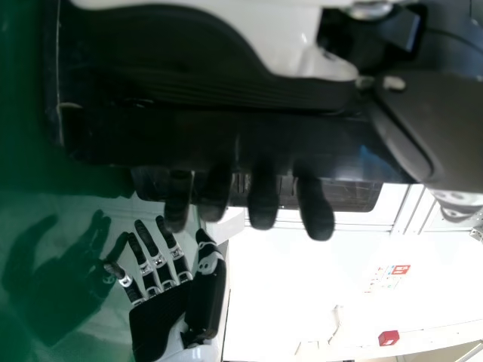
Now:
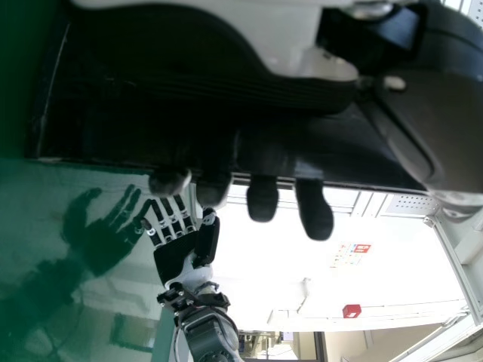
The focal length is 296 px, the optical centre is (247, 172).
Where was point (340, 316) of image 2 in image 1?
[376, 344]
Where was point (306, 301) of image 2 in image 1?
[338, 330]
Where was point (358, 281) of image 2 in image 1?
[396, 305]
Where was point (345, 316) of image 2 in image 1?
[381, 344]
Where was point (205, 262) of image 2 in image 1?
[203, 338]
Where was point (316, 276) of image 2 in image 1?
[349, 302]
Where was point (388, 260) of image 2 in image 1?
[429, 280]
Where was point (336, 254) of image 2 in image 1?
[372, 278]
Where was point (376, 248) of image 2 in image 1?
[416, 268]
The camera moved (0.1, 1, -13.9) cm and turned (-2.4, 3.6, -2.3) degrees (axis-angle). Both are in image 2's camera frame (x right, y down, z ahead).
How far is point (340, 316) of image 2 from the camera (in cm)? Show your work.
Same point in image 1: (376, 344)
Lens distortion: too large to triangulate
Depth by eye ≈ 106.1 cm
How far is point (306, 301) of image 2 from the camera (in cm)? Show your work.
Same point in image 1: (338, 330)
Lens distortion: too large to triangulate
Depth by eye ≈ 102.4 cm
